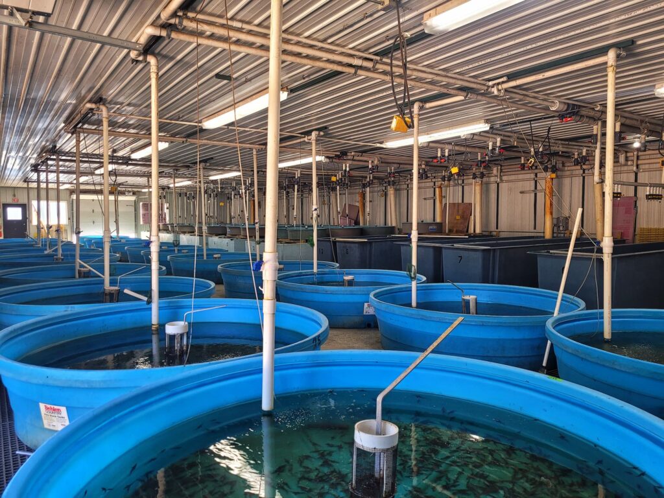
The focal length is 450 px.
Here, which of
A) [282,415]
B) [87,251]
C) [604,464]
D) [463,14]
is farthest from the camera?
[87,251]

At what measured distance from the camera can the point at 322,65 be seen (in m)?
5.01

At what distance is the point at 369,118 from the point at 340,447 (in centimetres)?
730

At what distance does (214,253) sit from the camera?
1082cm

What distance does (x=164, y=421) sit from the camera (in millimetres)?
2264

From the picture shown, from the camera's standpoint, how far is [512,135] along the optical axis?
1023 centimetres

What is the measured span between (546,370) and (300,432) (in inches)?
116

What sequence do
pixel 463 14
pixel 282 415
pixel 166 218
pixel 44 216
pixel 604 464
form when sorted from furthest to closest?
pixel 44 216 > pixel 166 218 > pixel 463 14 > pixel 282 415 > pixel 604 464

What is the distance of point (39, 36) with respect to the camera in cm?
475

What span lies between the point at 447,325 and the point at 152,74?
11.9ft

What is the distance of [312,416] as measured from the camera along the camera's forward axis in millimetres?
2471

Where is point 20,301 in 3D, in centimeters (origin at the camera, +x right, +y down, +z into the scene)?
(-373, 62, 541)

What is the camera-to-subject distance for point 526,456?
6.93 feet

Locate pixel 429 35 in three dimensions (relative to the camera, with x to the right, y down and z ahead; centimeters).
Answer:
(99, -216, 459)

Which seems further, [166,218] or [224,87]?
[166,218]

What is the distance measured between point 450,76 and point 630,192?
35.4 ft

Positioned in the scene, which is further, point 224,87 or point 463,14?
point 224,87

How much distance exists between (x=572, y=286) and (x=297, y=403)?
5.30m

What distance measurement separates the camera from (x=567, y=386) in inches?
92.3

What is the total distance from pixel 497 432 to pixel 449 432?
244mm

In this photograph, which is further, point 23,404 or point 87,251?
point 87,251

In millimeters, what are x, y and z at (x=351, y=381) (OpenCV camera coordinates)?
(124, 857, 2926)

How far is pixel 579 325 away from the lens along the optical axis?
13.4 feet
